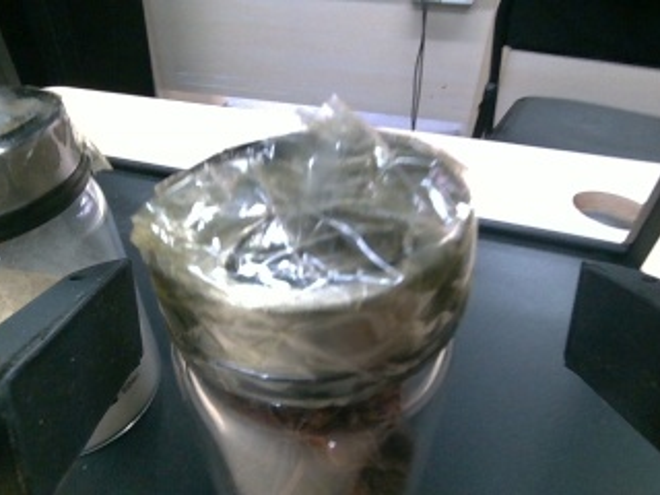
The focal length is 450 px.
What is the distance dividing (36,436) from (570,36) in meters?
0.97

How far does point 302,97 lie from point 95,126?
1300 millimetres

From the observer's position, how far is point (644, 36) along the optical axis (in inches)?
30.05

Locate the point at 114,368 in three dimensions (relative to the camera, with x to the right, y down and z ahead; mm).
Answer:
(-41, 23, 83)

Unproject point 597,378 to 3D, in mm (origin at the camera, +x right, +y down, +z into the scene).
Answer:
(53, 26, 90)

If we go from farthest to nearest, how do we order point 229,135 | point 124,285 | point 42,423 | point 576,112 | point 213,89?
point 213,89 > point 576,112 > point 229,135 > point 124,285 > point 42,423

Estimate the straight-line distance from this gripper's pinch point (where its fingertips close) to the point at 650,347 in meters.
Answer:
0.06

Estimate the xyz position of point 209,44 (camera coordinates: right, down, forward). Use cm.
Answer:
(-46.3, -77.8, 169.7)

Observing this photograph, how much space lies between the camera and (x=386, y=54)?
1.55 meters

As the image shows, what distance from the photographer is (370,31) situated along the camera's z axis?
1.52 m

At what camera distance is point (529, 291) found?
0.28 m

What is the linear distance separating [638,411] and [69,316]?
0.10 metres

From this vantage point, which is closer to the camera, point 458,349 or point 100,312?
point 100,312

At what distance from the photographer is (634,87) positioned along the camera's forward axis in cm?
135.7

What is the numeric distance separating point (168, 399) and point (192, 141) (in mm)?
331

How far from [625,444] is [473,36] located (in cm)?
149.9

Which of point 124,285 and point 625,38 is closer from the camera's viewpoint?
point 124,285

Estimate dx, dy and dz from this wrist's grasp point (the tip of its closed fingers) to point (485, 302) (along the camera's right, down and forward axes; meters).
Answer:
(0.088, 0.026, 0.158)

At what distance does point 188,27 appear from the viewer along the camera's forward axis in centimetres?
168.1

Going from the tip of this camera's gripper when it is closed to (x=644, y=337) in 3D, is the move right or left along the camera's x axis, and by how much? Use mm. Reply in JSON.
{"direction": "right", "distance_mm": 50}

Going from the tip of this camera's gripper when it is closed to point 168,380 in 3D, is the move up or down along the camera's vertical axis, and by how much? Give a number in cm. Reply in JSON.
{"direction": "down", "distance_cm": 6.1}

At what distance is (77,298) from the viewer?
0.07 meters

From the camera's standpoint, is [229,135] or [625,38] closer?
[229,135]

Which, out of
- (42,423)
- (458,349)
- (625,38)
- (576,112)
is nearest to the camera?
(42,423)

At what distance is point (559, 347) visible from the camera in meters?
0.24

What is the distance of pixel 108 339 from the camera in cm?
8.1

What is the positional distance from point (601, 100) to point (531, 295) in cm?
140.5
